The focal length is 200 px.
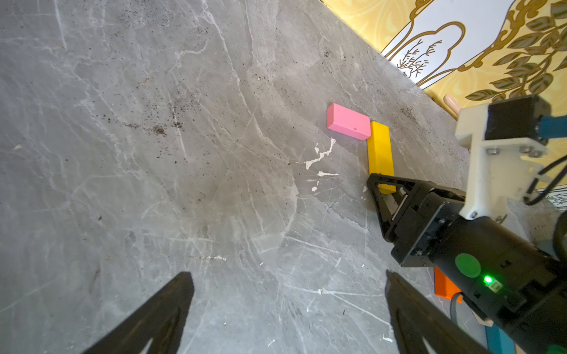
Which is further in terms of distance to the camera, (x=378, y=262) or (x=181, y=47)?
(x=378, y=262)

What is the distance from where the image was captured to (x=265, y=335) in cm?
16.3

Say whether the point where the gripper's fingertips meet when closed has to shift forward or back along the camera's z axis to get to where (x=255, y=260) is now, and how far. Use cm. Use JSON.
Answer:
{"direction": "forward", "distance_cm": 8.1}

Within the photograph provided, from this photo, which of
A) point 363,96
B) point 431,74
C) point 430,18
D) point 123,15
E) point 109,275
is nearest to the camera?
point 109,275

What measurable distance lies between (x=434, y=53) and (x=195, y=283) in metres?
0.496

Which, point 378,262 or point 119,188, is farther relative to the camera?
point 378,262

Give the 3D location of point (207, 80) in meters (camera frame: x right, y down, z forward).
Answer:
(-0.081, -0.089, 0.206)

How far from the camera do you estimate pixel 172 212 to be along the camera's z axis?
0.161 metres

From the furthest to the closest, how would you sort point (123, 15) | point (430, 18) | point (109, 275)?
point (430, 18)
point (123, 15)
point (109, 275)

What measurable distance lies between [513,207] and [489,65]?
268 millimetres

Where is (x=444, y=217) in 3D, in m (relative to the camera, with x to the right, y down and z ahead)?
(0.131, 0.036, 0.163)

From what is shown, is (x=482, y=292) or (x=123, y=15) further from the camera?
(x=123, y=15)

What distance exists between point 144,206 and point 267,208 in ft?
0.333

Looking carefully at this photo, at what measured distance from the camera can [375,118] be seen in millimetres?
301

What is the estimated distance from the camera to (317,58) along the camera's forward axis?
0.286 m

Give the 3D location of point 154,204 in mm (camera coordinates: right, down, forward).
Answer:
(-104, 24, 157)

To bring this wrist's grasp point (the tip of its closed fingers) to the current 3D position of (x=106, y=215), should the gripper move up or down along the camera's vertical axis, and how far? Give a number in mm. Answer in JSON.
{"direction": "up", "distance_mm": 21}

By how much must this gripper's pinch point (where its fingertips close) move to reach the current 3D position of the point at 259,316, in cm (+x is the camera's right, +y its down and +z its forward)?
(-2.1, 6.2, 6.9)

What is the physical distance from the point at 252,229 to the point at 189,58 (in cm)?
17.6

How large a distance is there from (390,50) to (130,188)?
0.465 metres

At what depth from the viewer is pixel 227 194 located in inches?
7.16

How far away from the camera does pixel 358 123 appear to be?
10.18 inches

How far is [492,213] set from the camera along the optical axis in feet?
0.518

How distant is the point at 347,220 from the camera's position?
0.227m

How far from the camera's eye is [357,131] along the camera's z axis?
0.837 ft

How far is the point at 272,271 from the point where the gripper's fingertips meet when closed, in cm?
9.1

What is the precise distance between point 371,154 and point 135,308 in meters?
0.274
